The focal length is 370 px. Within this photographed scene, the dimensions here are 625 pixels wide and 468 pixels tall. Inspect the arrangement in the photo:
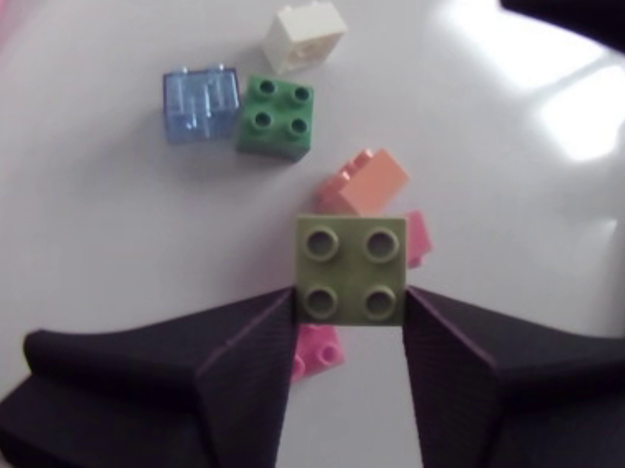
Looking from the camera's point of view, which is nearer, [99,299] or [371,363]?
[99,299]

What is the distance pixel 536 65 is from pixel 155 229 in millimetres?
317

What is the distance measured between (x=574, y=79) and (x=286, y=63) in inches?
11.73

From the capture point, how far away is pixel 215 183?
6.48 inches

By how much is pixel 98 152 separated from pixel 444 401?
0.538 ft

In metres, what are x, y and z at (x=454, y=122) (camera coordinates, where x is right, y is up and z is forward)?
(0.088, 0.069, 0.214)

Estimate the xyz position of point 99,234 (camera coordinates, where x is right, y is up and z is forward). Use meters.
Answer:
(-0.093, -0.002, 0.145)

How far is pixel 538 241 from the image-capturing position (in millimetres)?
226

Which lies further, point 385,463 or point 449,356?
point 385,463

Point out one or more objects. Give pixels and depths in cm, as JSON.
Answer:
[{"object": "orange brick", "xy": [365, 183], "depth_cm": 15.4}, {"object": "dark green brick", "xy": [276, 116], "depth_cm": 15.5}, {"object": "translucent blue brick", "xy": [202, 101], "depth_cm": 13.8}]

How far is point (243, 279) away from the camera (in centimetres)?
16.3

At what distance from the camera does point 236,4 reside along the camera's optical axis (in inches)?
7.01

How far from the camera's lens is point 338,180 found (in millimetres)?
154

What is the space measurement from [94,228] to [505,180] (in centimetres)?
23.8

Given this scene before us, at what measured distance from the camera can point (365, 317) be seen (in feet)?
0.327

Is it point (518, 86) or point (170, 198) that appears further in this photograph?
point (518, 86)

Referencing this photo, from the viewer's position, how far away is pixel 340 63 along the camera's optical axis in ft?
0.634

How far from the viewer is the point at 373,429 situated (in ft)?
0.564
